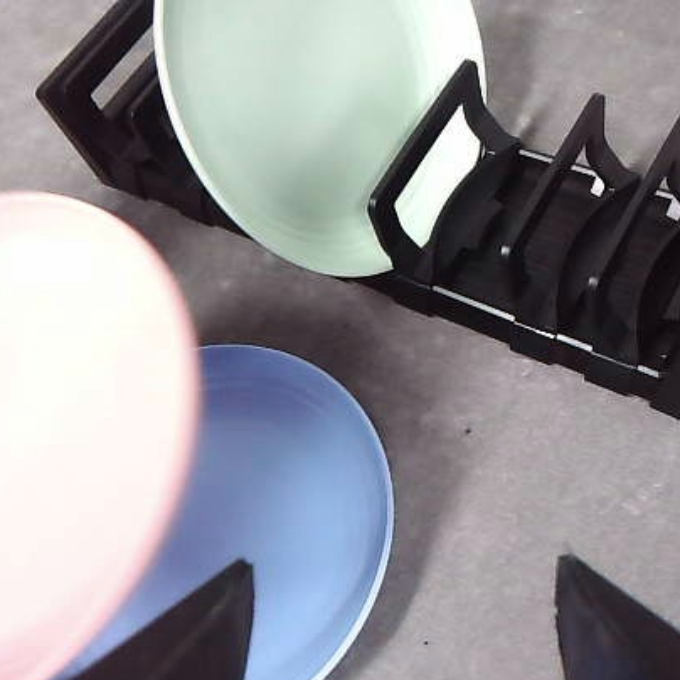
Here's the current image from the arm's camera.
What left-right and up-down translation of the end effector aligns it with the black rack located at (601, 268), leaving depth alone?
Right by 87 mm, up by 7 mm
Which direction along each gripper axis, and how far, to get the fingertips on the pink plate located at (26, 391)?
Left by 151 mm, down by 35 mm, forward by 183 mm
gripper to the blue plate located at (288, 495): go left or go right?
Left
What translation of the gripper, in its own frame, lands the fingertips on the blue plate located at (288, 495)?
Left by 58 mm, down by 113 mm, forward by 240 mm
